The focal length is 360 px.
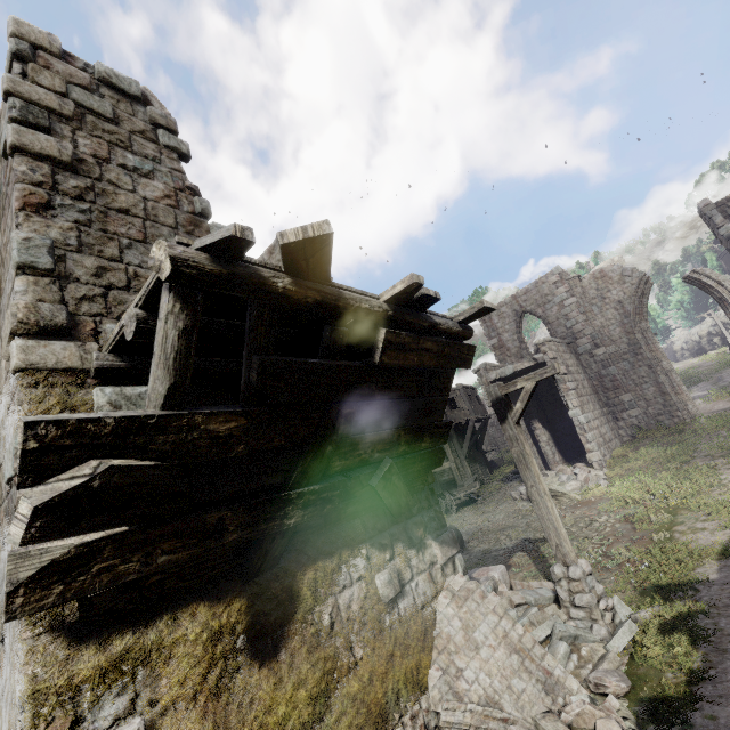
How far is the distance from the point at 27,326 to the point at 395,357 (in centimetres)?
388

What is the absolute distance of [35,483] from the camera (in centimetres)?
243

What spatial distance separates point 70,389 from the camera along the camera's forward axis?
3.59 meters

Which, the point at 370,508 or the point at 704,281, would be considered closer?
the point at 370,508

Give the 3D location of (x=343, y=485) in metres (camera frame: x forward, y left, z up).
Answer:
(4.77, 0.28, -1.57)

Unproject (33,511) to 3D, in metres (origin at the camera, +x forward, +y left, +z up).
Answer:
(2.14, 1.95, -0.86)

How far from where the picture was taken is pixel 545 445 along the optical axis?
69.0 feet

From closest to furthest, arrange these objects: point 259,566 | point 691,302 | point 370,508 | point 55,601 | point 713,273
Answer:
point 55,601 < point 259,566 < point 370,508 < point 713,273 < point 691,302

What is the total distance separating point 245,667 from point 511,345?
2393cm

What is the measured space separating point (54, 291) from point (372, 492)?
4564 mm

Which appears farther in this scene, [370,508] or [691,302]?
[691,302]

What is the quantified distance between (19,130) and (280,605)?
6.29 metres

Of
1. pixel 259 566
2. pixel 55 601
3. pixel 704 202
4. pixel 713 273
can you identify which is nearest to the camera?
pixel 55 601

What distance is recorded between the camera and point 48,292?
3.82 meters

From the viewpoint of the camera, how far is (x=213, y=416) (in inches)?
129

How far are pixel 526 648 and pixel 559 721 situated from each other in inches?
38.1

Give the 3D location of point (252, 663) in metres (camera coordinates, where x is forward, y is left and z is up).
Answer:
(3.69, 1.14, -3.02)

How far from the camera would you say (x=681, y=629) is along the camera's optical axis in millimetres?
5637

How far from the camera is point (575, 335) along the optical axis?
21719 millimetres

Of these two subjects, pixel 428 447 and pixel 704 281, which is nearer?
pixel 428 447

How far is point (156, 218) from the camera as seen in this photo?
5.21 metres

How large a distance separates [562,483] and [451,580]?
39.3 feet

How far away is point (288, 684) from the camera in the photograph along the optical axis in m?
3.84
